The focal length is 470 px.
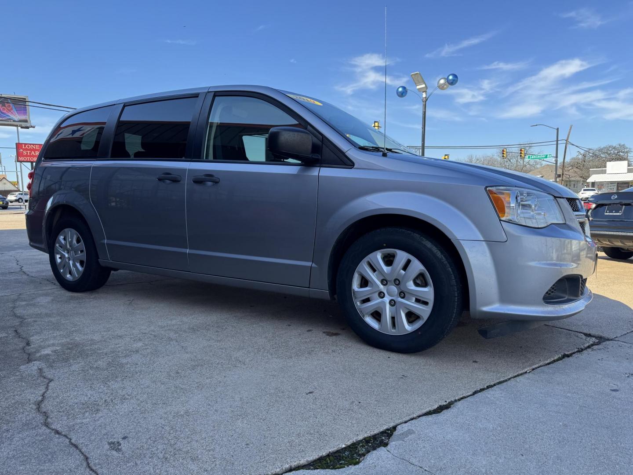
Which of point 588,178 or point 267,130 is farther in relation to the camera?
point 588,178

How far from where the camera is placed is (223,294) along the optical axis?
4676 mm

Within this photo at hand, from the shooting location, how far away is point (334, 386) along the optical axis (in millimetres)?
2477

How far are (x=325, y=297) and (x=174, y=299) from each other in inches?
72.8

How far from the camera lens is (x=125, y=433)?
1984 mm

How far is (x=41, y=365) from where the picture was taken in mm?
2736

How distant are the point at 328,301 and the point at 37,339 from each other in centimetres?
240

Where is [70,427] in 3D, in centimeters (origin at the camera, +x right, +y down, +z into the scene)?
(-105, 81, 203)

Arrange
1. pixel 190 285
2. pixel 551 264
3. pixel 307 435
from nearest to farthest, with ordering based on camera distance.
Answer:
pixel 307 435 → pixel 551 264 → pixel 190 285

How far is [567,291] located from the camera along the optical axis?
9.43 feet

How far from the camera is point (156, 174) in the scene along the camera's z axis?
3900 millimetres

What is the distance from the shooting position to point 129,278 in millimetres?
5527

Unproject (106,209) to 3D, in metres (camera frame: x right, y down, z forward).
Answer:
(-1.89, -0.25, 4.26)

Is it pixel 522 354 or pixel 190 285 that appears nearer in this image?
pixel 522 354

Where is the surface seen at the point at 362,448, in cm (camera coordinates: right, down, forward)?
(18, 85, 190)

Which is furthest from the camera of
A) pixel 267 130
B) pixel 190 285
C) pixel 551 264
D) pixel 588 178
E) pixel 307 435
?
pixel 588 178

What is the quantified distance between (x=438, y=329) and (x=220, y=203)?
1810mm

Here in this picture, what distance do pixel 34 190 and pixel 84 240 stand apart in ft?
3.64

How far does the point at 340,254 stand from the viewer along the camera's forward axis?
3258mm

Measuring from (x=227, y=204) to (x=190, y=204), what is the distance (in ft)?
1.20

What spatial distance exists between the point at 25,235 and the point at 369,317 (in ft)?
36.6

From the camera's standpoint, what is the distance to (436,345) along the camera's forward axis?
318cm
